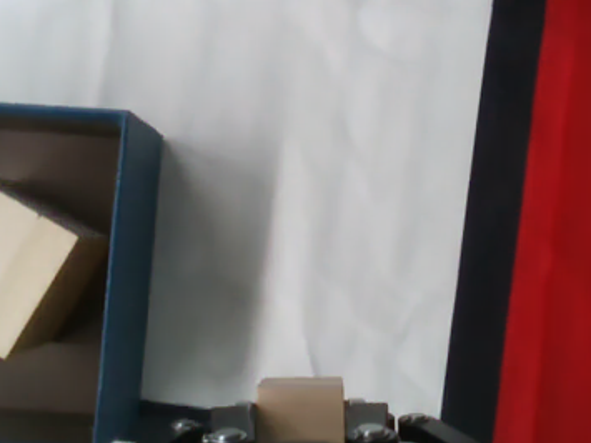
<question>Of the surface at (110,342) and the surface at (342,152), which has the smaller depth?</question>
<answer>The surface at (110,342).</answer>
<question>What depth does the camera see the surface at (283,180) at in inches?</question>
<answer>~15.0 in.</answer>
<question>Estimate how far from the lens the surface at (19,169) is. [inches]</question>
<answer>~15.2 in.</answer>
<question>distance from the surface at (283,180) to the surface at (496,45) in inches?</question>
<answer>~5.1 in.</answer>
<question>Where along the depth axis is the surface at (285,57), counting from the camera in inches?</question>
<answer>~15.1 in.</answer>
